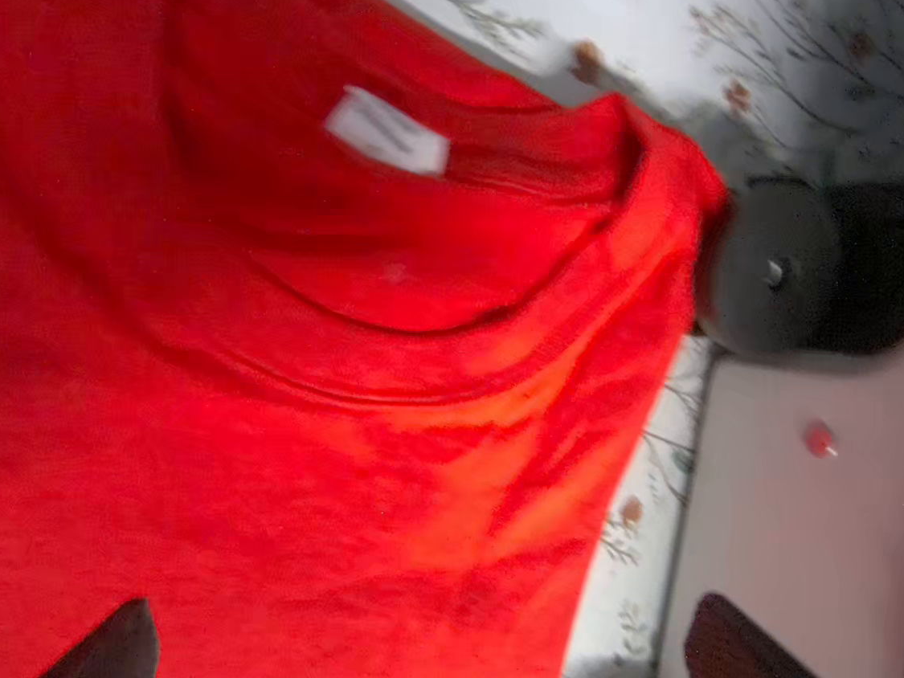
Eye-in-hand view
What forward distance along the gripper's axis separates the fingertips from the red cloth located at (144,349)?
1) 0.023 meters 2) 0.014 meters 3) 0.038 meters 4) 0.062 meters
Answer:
4
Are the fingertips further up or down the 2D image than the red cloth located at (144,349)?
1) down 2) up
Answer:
1
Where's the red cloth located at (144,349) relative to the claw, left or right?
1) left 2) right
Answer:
1
